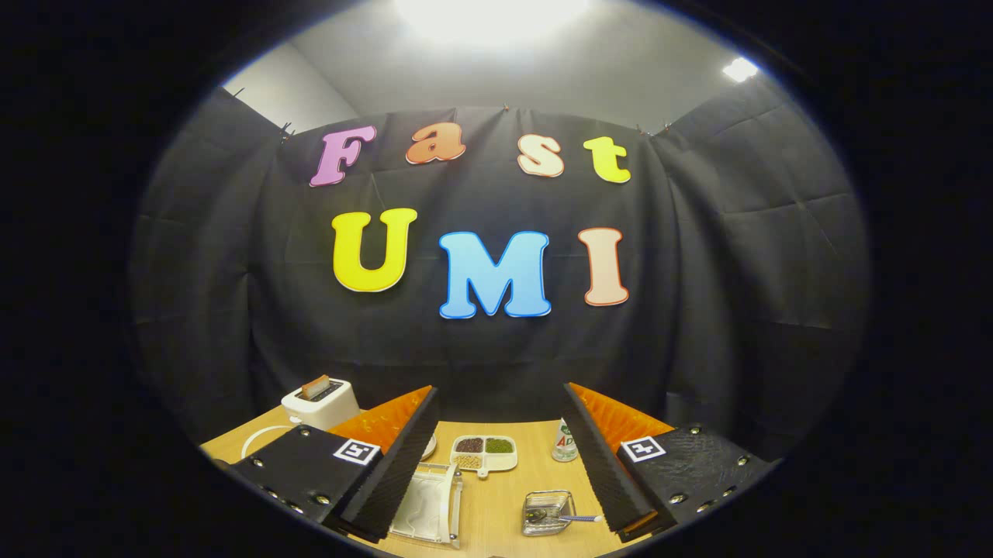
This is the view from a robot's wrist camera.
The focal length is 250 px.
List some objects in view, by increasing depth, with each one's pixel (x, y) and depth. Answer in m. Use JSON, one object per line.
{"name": "white green can", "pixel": [564, 449], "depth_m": 0.433}
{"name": "white compartment tray", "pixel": [489, 462], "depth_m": 0.445}
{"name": "white toaster", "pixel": [335, 404], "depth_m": 0.447}
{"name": "purple letter F", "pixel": [336, 151], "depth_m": 0.688}
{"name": "yellow letter U", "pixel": [347, 268], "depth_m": 0.701}
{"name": "orange letter A", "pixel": [441, 141], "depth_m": 0.750}
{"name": "blue letter M", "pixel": [470, 263], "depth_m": 0.755}

